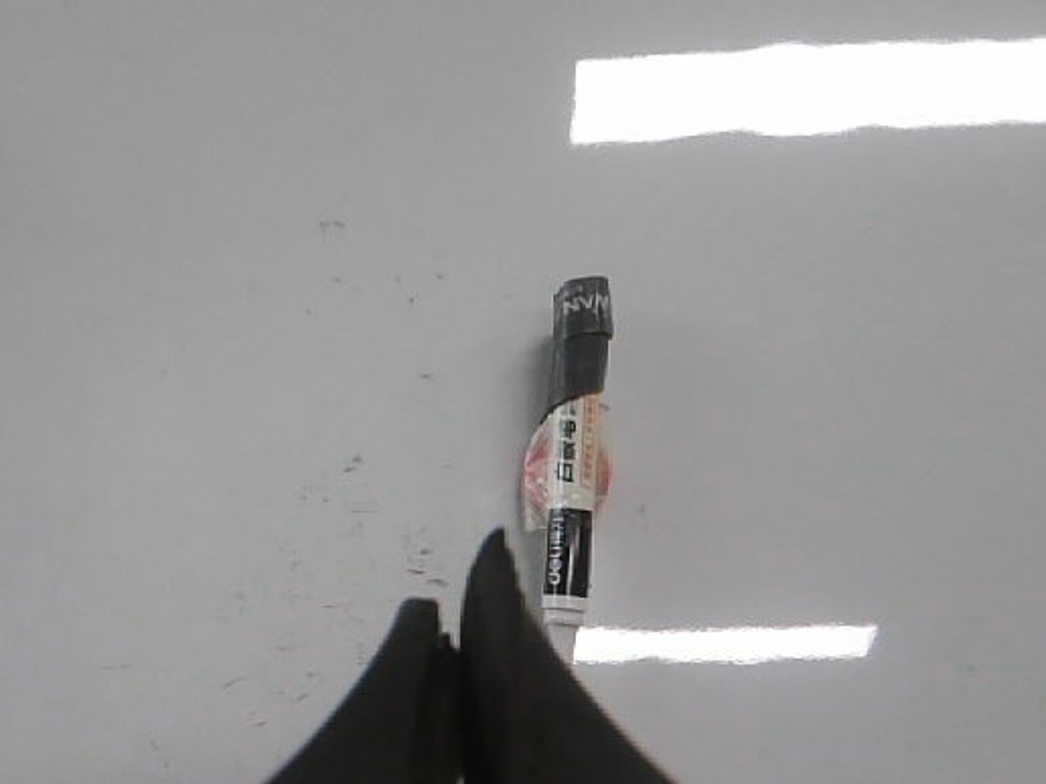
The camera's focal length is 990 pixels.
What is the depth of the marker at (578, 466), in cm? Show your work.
Real size ≈ 1.6 cm
Endpoints: (549, 465), (597, 468)
Size in the image = √((597 − 549)² + (468 − 465)²) = 48 px
Distance from the camera = focal length × real size / size in the image = 990 × 1.6 / 48 = 33.0 cm
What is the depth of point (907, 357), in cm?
35.7
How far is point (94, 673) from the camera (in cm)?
33.2
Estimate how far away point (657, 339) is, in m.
0.36
